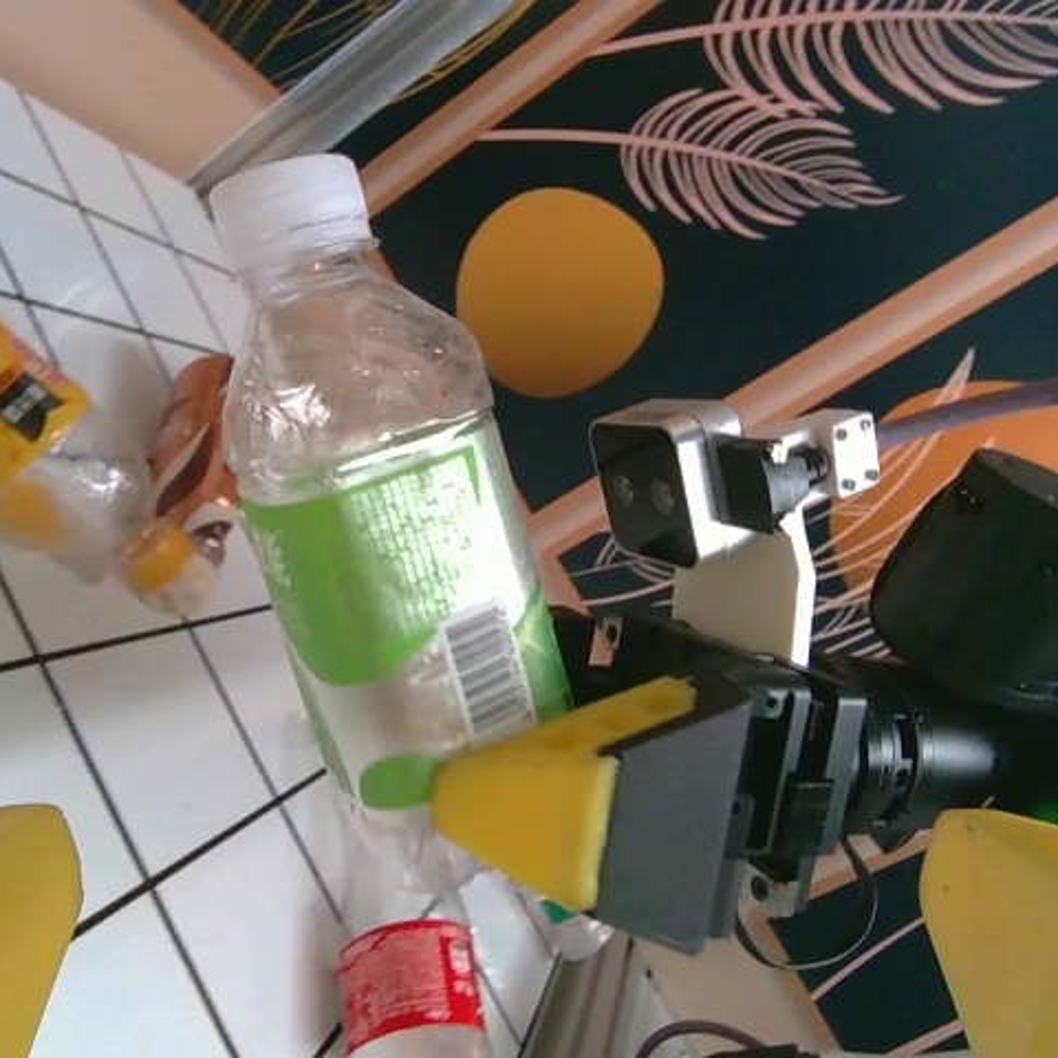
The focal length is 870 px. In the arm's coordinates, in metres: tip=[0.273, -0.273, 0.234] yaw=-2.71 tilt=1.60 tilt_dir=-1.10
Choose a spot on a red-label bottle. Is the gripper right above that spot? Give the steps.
Red-label bottle: at (411, 988)
Spot straight below the gripper: left of the image
Error right in the image ≈ 0.189 m
Error up in the image ≈ 0.187 m
Image right, in the arm's axes = (cos(yaw), sin(yaw)) = (cos(-2.71), sin(-2.71)) = (-0.908, -0.418)
Image up, in the arm's axes = (-sin(yaw), cos(yaw)) = (0.418, -0.908)
Move = error right × image right + error up × image up = 0.189 × (-0.908, -0.418) + 0.187 × (0.418, -0.908) = (-0.093, -0.249) m
New position = tip + move = (0.273, -0.273) + (-0.093, -0.249) = (0.180, -0.522) m
Length of the move = √((-0.093)² + (-0.249)²) = 0.266 m
Lined up (within 0.02 m)? 0.266 ≥ 0.02, so no
